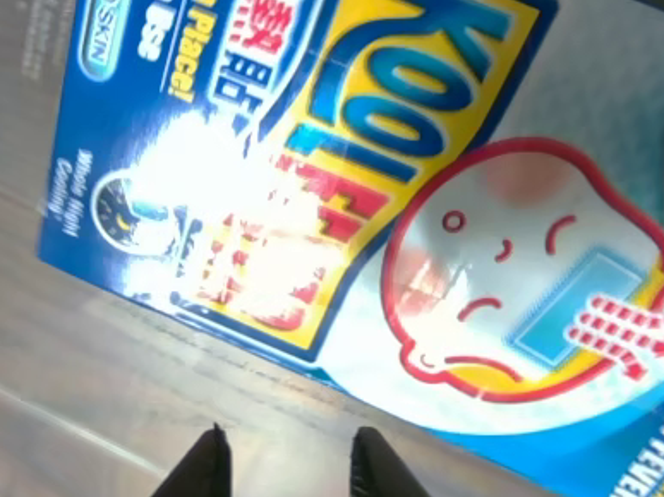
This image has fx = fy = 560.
Query: Tell me if pixel (x=639, y=215) is beyond 20 cm from the camera. Yes or no?
Result: No
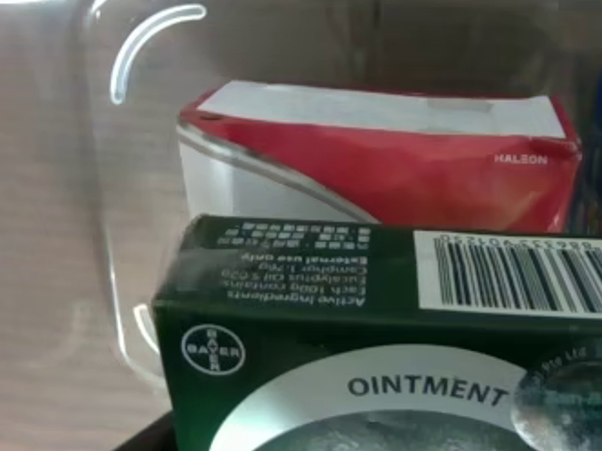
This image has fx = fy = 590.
Query: Tell me if pixel (x=361, y=46) is beyond 30 cm from the camera. Yes or no?
Result: No
